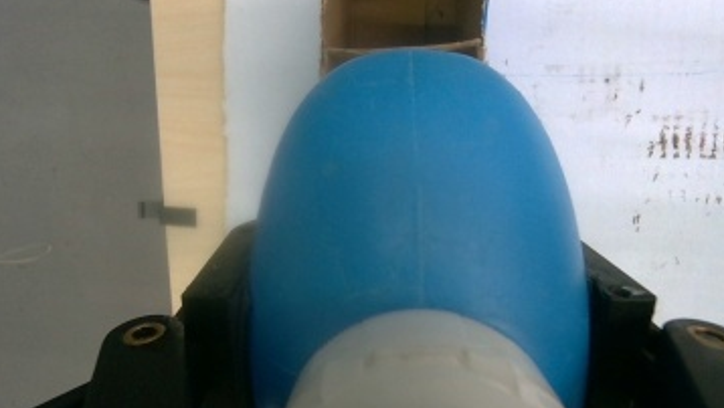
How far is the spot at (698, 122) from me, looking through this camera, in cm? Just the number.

41.5

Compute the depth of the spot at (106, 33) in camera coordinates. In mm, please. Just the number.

1120

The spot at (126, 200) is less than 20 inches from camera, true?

no

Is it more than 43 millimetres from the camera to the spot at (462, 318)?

yes

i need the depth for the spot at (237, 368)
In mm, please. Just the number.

74

